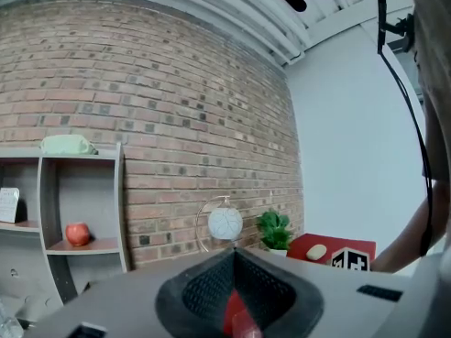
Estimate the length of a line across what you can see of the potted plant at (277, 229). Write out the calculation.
Actual size ~ 16.3 cm
Edge pixels: (259, 229), (288, 229)
Size in pixels = 288 - 259 = 29 px
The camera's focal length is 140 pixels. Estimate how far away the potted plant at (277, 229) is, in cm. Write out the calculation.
Depth = focal length * actual size / size in pixels = 140 * 16.3 / 29 = 78.7 cm
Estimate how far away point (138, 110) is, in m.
0.50
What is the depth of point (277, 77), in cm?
126.1
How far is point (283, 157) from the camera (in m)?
1.12
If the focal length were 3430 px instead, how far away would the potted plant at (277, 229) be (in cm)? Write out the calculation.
Depth = focal length * actual size / size in pixels = 3430 * 16.3 / 29 = 1927.9 cm
